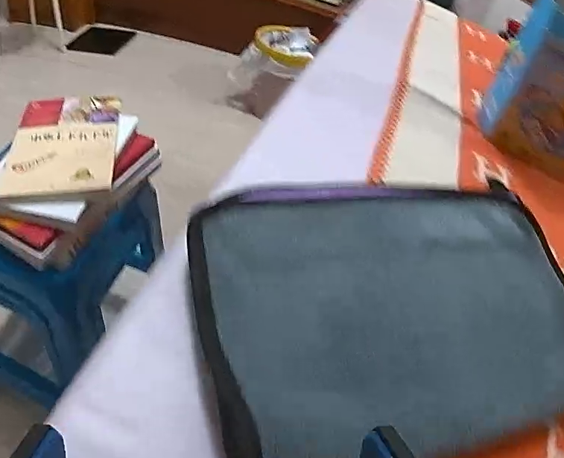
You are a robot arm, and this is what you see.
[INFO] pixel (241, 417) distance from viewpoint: 17.4 centimetres
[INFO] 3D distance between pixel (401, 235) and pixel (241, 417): 18.2 centimetres
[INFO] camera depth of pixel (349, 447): 18.7 centimetres
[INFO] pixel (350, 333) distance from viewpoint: 24.2 centimetres
